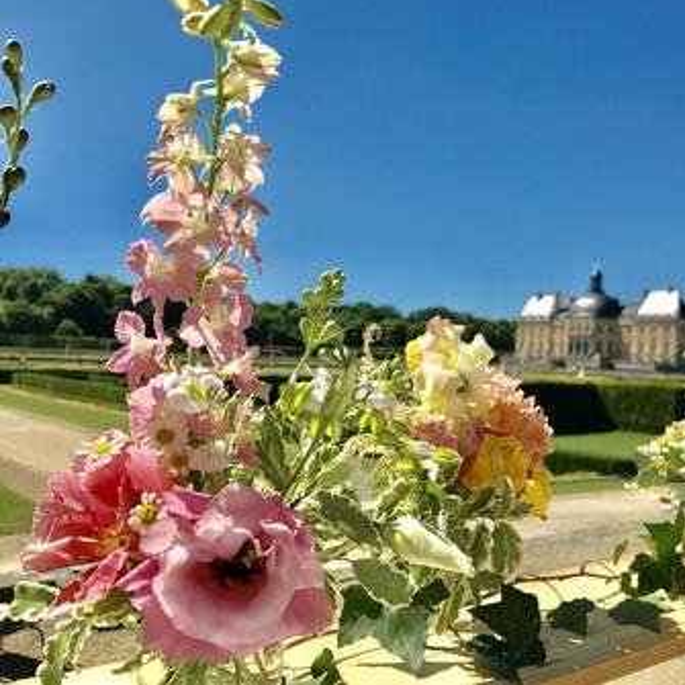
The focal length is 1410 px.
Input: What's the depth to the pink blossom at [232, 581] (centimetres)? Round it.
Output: Relative to the camera, the pink blossom at [232, 581] sits at a depth of 63 centimetres.
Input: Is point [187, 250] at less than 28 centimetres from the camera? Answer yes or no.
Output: No
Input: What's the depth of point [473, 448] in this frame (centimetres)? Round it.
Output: Along the camera's viewing axis, point [473, 448] is 67 centimetres out.
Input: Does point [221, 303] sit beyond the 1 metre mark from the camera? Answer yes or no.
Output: No
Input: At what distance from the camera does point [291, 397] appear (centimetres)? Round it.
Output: From the viewpoint of this photo, point [291, 397] is 65 centimetres away.
